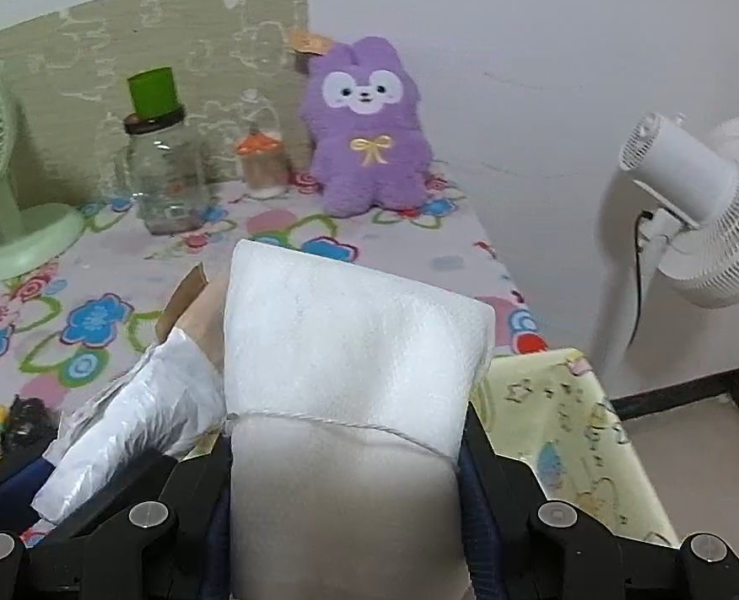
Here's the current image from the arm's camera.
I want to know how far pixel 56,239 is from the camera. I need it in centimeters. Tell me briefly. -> Pixel 56,239 is at a depth of 56.0 centimetres.
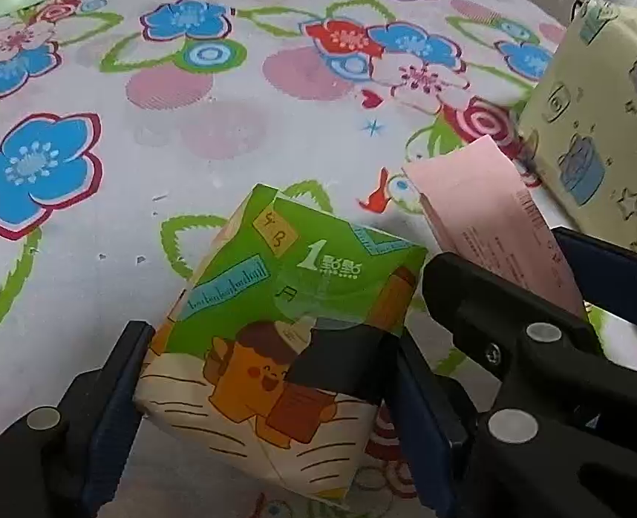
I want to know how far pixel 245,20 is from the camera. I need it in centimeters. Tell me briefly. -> Pixel 245,20 is at a depth of 30.9 centimetres.
